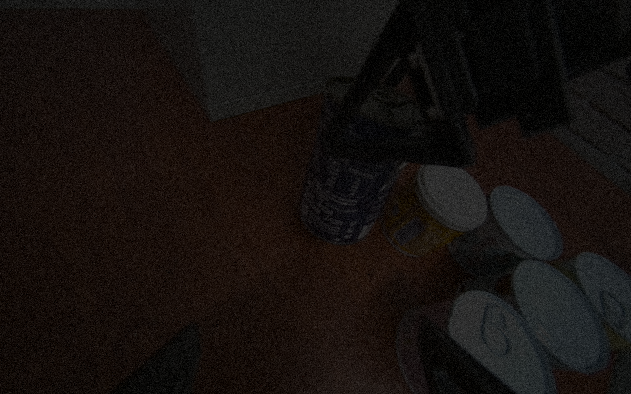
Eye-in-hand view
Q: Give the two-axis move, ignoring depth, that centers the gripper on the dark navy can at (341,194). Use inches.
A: right 1.0 in, up 0.9 in
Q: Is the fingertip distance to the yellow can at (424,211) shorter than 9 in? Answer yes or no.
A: yes
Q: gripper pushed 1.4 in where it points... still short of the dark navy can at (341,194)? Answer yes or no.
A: yes
